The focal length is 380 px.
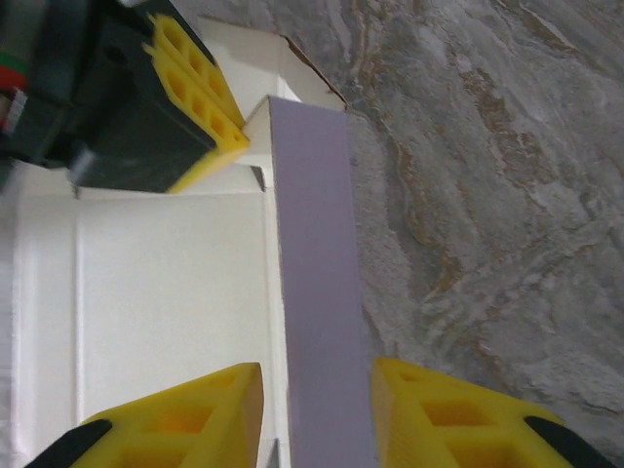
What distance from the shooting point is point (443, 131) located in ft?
1.060

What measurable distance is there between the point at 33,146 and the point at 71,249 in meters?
0.204

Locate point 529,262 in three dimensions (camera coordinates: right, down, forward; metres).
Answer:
(0.185, 0.024, 0.323)

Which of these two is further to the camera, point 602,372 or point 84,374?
point 602,372

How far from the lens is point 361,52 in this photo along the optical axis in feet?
1.049

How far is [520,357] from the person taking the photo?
31.6 centimetres

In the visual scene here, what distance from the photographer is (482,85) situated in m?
0.330

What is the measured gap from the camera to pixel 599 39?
13.62 inches

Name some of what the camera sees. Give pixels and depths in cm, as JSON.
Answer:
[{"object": "lavender wall", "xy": [317, 292], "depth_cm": 13.9}]

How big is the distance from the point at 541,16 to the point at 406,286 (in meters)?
0.275

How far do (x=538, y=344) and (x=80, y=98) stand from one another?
358 millimetres

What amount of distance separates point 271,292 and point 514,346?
0.681 ft

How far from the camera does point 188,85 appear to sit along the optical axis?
139 mm

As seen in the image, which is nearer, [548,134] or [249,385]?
[249,385]

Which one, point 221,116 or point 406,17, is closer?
point 221,116

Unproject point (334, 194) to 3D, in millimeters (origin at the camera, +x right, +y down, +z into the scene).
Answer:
(9, -16, 153)

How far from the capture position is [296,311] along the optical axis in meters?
0.133

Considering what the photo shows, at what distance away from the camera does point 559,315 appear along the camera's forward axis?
0.323m
